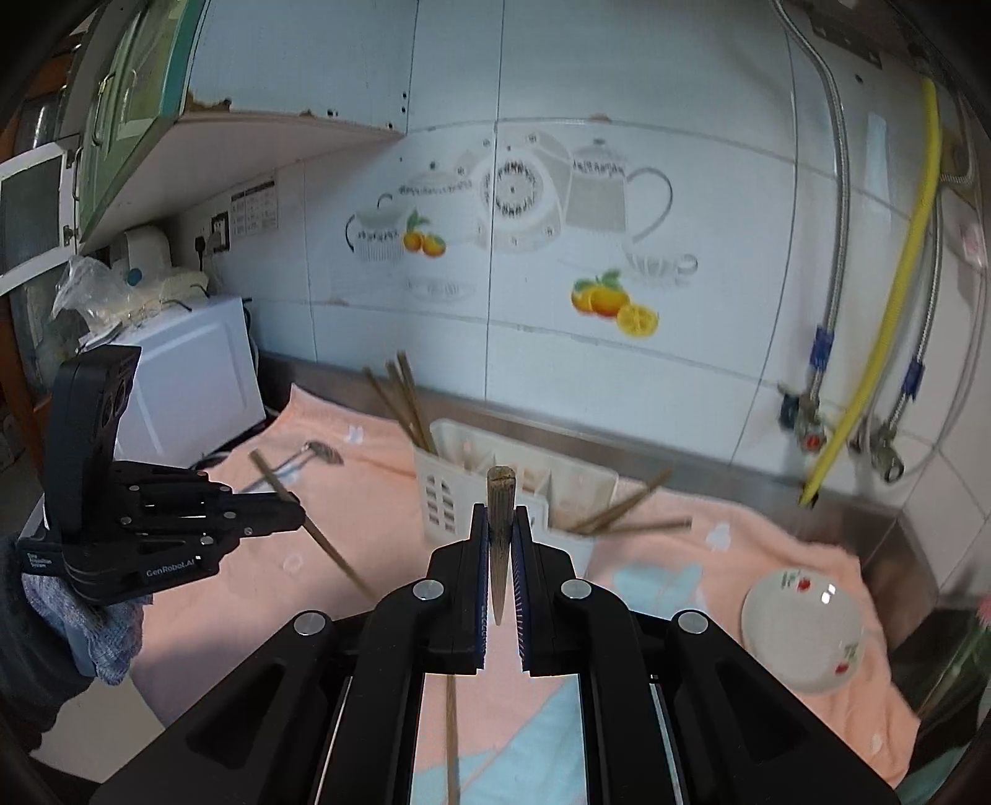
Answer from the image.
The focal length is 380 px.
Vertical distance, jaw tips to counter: 254 mm
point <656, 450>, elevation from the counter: 110 mm
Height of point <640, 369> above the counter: 199 mm
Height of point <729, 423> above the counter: 163 mm
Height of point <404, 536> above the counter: 0 mm
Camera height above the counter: 352 mm
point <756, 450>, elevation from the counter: 139 mm
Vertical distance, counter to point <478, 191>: 378 mm
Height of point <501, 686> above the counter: 0 mm
